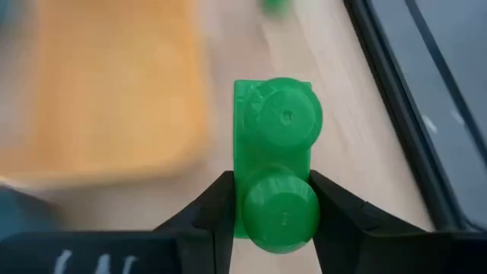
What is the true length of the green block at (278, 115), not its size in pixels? Around 56 mm
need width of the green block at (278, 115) Around 28 mm
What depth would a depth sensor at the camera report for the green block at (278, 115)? Around 78 mm
